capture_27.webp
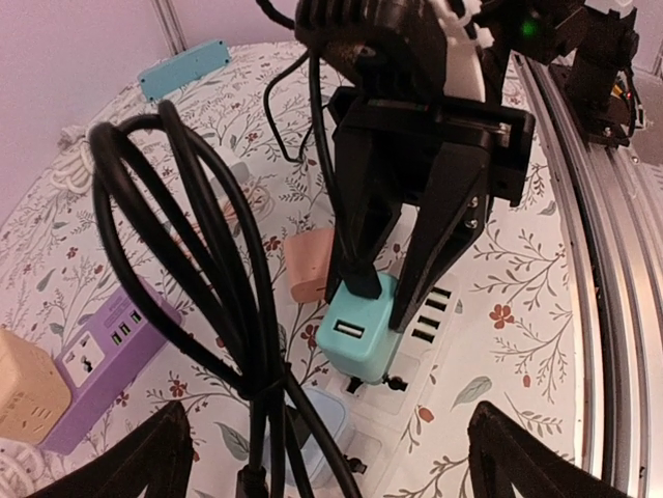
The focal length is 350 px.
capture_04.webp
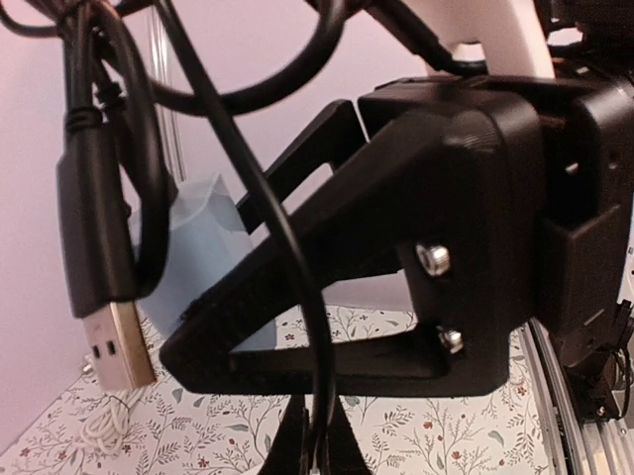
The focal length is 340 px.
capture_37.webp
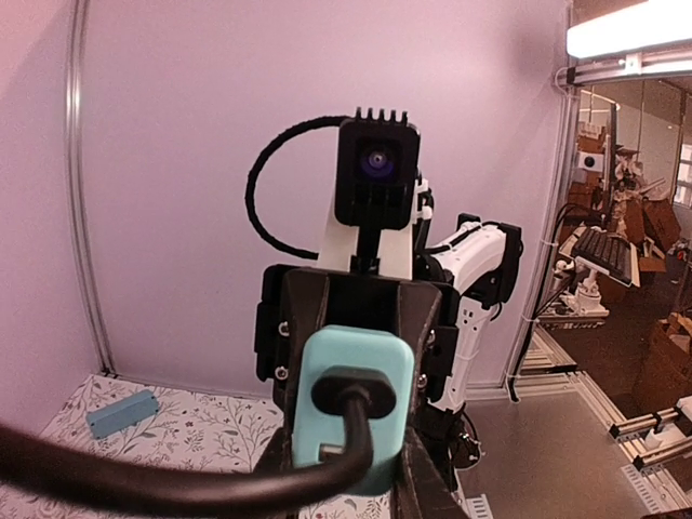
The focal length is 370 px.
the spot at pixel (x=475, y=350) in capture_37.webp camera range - 0.526 metres
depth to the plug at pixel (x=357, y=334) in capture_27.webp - 0.135 metres
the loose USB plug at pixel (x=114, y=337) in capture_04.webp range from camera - 0.050 metres
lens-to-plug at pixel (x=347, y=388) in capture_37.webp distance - 0.074 metres
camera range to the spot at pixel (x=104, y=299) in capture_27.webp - 0.275 metres
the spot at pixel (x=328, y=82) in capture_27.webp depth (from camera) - 0.445 metres
